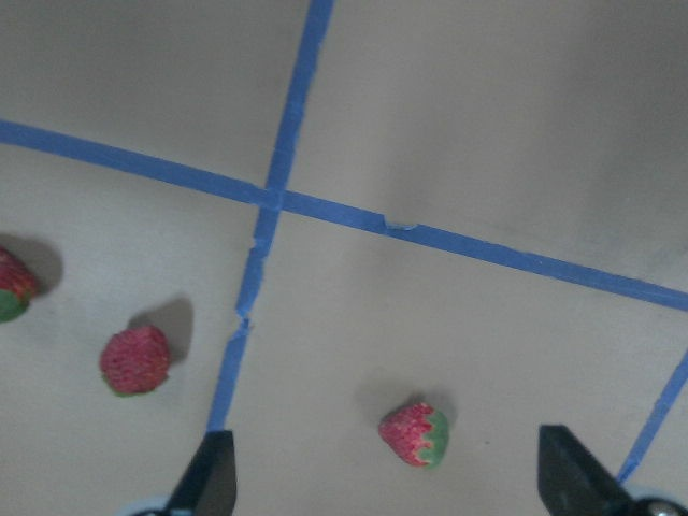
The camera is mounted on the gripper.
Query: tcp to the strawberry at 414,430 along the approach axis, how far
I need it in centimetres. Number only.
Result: 8.6
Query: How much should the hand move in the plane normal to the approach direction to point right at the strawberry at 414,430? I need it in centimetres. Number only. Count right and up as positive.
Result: +2.1, -3.7
